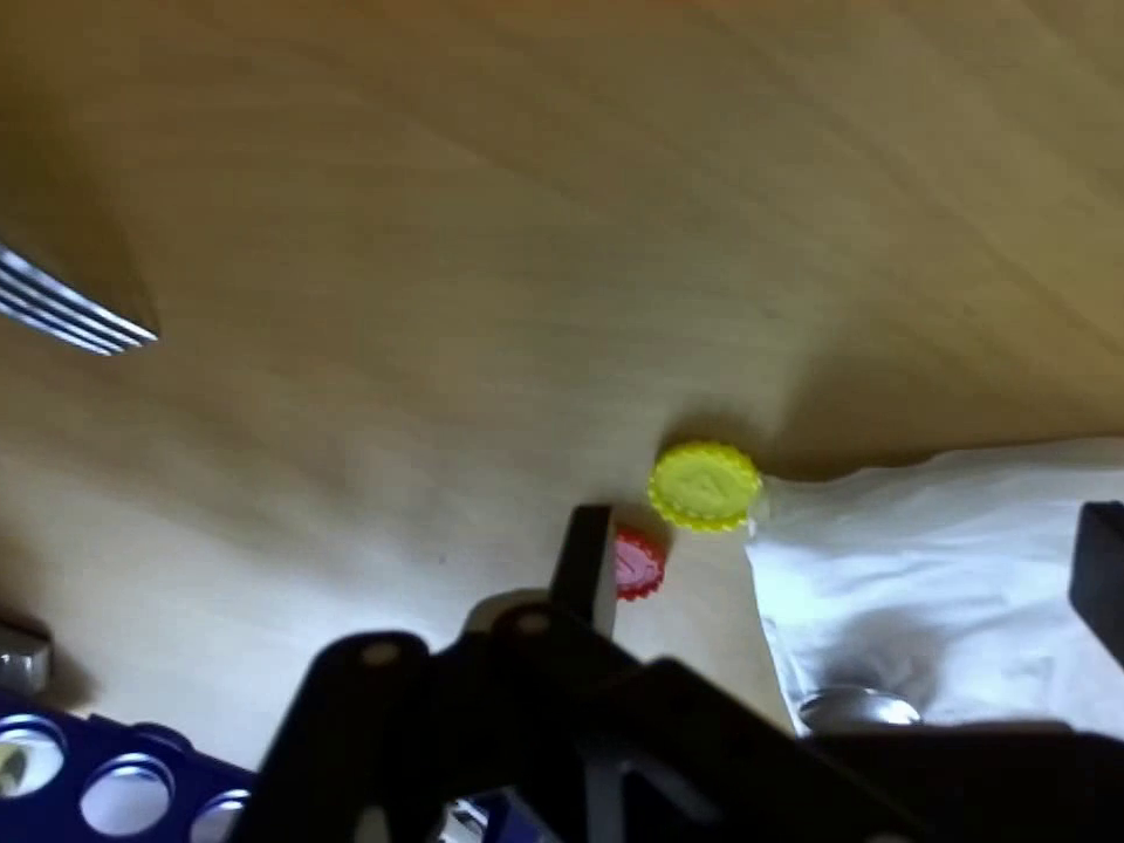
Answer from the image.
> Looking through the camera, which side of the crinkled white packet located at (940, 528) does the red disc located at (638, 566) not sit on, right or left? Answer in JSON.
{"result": "right"}
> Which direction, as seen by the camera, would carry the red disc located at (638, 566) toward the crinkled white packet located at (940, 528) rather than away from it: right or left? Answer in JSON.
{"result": "right"}
